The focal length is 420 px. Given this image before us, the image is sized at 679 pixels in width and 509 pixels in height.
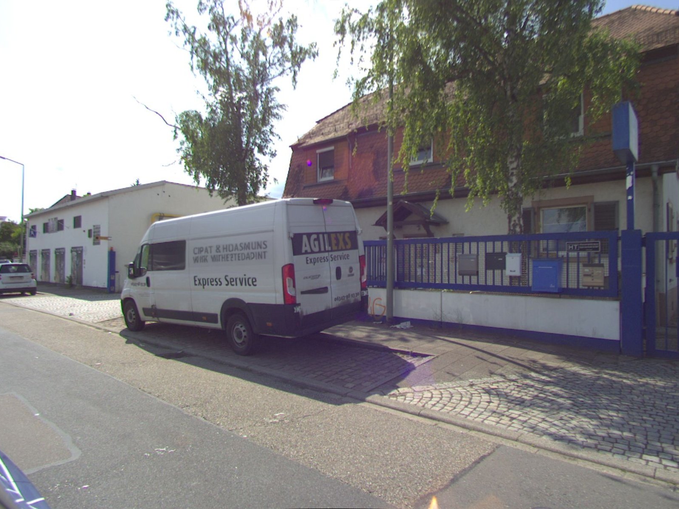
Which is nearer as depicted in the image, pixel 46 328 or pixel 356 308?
pixel 356 308

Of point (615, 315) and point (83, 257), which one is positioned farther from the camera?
point (83, 257)

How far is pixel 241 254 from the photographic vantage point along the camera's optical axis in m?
6.95

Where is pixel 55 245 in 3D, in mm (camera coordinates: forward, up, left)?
(25798, 553, 17343)

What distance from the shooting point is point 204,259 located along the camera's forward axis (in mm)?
7623

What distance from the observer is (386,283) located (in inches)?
378

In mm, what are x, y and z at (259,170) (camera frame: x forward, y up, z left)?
(15081, 2914, 2840)

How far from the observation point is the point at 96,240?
66.0 ft

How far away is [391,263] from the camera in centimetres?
930

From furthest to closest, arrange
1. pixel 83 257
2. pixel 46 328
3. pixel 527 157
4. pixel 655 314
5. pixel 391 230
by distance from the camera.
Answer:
pixel 83 257 > pixel 46 328 > pixel 391 230 > pixel 527 157 > pixel 655 314

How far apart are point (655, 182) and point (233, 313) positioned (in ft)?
31.4

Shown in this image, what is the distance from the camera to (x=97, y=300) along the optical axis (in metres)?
18.4

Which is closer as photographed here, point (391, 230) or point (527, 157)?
point (527, 157)

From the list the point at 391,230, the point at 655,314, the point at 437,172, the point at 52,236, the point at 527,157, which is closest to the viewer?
the point at 655,314

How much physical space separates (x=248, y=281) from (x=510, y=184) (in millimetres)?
5636

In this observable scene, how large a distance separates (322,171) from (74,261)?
1547 cm

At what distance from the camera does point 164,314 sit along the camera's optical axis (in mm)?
8697

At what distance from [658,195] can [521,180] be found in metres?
4.00

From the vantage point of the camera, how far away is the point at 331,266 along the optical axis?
7100 mm

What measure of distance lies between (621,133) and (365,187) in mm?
10120

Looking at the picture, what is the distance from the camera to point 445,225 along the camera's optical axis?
1357 cm

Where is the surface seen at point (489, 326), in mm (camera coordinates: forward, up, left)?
(8046, -1331, -2847)

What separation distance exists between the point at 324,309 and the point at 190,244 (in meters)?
3.03
